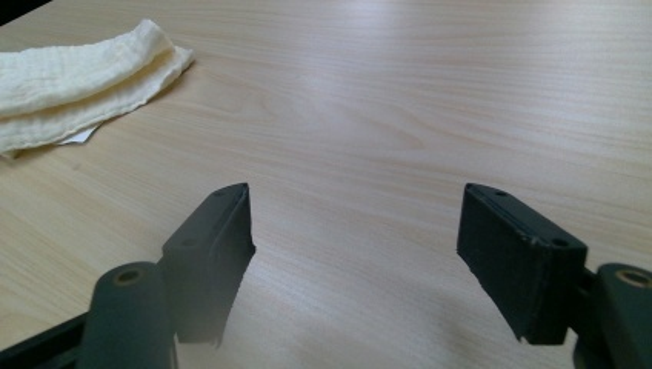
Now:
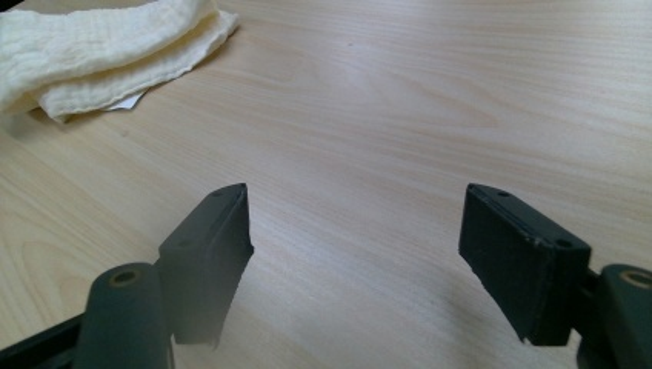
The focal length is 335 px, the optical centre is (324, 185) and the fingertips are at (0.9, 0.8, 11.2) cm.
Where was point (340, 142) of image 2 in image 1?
[285, 168]
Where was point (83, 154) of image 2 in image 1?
[31, 188]
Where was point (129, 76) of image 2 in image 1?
[83, 110]
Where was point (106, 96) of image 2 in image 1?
[59, 130]
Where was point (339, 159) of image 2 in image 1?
[283, 184]
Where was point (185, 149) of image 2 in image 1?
[136, 180]
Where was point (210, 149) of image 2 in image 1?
[161, 179]
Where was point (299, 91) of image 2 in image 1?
[248, 121]
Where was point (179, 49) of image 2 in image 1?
[134, 84]
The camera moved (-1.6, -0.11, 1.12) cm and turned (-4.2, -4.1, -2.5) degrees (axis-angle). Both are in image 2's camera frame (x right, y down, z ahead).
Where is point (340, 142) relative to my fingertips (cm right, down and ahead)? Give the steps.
In image 1: (285, 168)
Lens distortion: small
Corrected for the turn = (285, 168) rotated by (4.2, 4.1, 2.5) degrees = (310, 142)
Disparity in x = 310 - 340 = -30 px
Pixels from centre = 310 - 324 = -14 px
Depth = (focal length × move right - pixels from centre × move ahead) / disparity = (335 × (-1.6) - (-14) × 1.12) / (-30) = (-536 - (-15.68)) / (-30) = -520.32 / (-30) = 17.3 cm
Right of the camera = (x - centre x) × depth / focal length = (340 - 324) × 17.3 / 335 = 0.8 cm
Down from the camera = (y - centre y) × depth / focal length = (142 - 185) × 17.3 / 335 = -2.2 cm
From the fingertips = (right, down, depth) - fingertips = (0.8, -2.2, 17.3) - (0.9, 0.8, 11.2) = (-0.1, -3.0, 6.1) cm
Would closing now pinch that exact spot? no
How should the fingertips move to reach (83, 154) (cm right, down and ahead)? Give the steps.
In image 1: (31, 188)
Lens distortion: small, but the shift is too small to rely on once the turn is undone
Depth by eye ≈ 21.3 cm
Right of the camera ≈ -15.5 cm
Down from the camera ≈ -2.0 cm
From the fingertips = (right, down, depth) - fingertips = (-15.5, -2.0, 21.3) - (0.9, 0.8, 11.2) = (-16.4, -2.8, 10.1) cm
Would closing now pinch that exact spot? no
